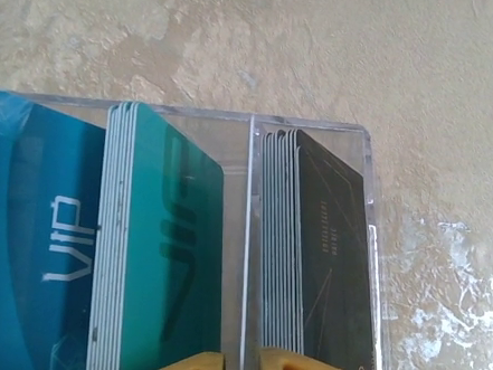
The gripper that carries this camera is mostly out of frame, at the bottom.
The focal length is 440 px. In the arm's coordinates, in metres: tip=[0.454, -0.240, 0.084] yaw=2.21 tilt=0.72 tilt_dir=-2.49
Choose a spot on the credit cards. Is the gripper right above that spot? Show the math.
Credit cards: at (161, 245)
Going straight down, the gripper lands at: (240, 350)
Error right in the image ≈ -0.019 m
Error up in the image ≈ 0.028 m
Image right, in the arm's axes = (cos(yaw), sin(yaw)) = (cos(2.21), sin(2.21)) = (-0.597, 0.803)
Image up, in the arm's axes = (-sin(yaw), cos(yaw)) = (-0.803, -0.597)
Move = error right × image right + error up × image up = -0.019 × (-0.597, 0.803) + 0.028 × (-0.803, -0.597) = (-0.011, -0.032) m
Target = tip + move = (0.454, -0.240) + (-0.011, -0.032) = (0.443, -0.272) m
Distance to move = √((-0.011)² + (-0.032)²) = 0.034 m
Lined up (within 0.02 m)? 0.034 ≥ 0.02, so no
